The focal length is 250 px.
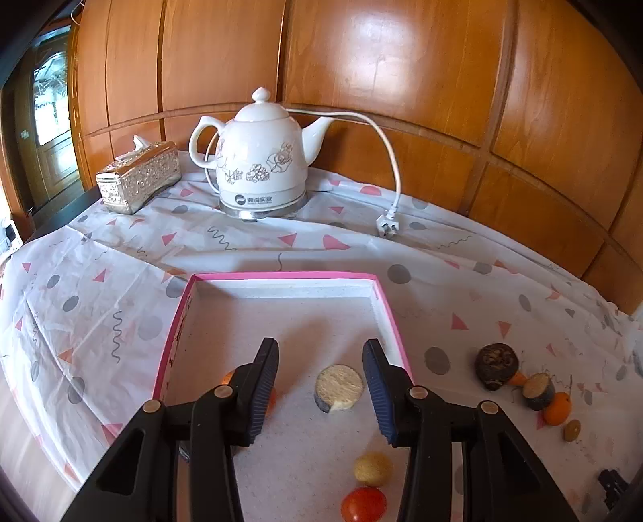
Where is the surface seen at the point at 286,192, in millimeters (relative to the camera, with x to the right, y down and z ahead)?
(-48, -131, 350)

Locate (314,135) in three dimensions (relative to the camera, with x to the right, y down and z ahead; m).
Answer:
(-0.007, -0.214, 0.320)

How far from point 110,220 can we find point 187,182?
0.616ft

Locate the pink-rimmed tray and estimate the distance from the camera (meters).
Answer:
(281, 276), 0.235 meters

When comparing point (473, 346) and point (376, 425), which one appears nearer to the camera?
point (376, 425)

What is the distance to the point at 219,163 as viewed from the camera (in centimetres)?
31.3

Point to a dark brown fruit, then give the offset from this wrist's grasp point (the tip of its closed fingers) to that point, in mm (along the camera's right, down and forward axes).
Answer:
(495, 366), offset (167, 47, 48)

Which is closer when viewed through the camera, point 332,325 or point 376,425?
point 376,425

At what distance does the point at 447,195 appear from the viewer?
38.6 centimetres

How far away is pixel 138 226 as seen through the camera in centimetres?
32.7

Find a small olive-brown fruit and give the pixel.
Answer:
(572, 431)

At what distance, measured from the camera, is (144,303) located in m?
0.22

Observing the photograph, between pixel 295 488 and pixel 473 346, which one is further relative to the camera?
pixel 473 346

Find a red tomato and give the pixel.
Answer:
(364, 504)

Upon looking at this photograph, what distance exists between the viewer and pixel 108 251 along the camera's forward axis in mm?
280

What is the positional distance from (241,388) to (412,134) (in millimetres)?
428

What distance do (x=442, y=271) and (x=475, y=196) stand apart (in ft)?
0.66

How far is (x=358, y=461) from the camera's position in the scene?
0.424 ft

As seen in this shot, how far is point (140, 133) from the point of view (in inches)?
19.89

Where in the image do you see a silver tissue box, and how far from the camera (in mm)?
(139, 181), 351 mm

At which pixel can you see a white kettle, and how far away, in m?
(261, 169), 0.306 m

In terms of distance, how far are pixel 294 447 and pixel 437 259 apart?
270mm

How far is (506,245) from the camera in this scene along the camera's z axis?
362mm
